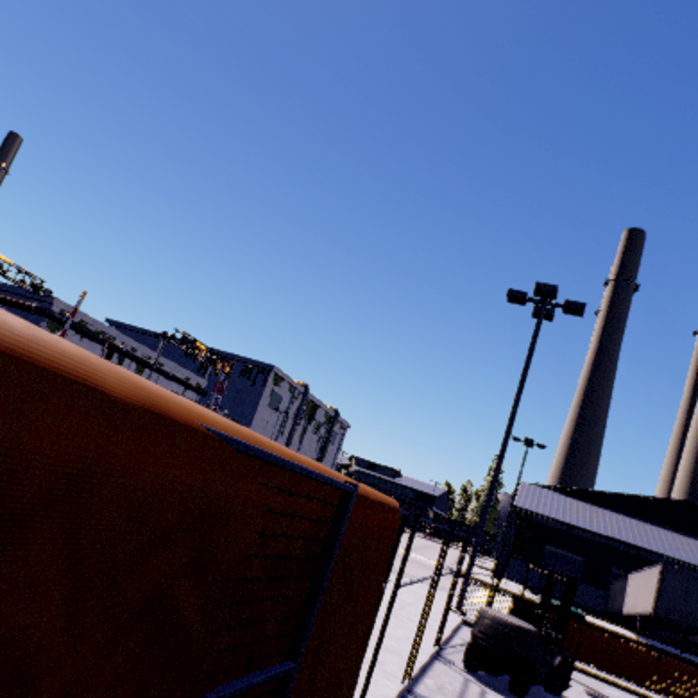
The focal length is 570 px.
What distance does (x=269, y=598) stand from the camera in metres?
1.73

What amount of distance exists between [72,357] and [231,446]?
555mm

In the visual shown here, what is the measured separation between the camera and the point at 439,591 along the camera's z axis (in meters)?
20.2

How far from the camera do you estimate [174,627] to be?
4.12 feet

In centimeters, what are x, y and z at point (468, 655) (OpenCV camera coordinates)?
(213, 558, 1026)

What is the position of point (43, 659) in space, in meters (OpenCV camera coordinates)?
(-0.48, 0.49, 0.88)

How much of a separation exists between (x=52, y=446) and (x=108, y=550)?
27 cm

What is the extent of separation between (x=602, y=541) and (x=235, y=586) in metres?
51.0

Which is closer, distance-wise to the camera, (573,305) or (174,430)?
(174,430)

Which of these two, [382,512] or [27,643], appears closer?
[27,643]

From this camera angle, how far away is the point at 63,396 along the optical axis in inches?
31.6

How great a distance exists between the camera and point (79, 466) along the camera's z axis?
848mm

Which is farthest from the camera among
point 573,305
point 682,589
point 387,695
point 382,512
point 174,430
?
point 682,589

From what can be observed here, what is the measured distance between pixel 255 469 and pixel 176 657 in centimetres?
47

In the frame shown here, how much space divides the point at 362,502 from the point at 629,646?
16.2 metres

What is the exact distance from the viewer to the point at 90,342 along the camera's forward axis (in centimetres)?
6319

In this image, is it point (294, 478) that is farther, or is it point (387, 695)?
point (387, 695)

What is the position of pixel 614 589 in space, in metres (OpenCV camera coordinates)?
(19.54, 17.92, 42.34)

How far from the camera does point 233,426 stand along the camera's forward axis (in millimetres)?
1423

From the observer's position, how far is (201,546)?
128 cm

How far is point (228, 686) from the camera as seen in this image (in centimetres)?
163

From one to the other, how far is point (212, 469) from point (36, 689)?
499 mm

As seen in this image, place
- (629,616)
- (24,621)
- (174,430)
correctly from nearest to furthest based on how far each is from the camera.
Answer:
(24,621), (174,430), (629,616)
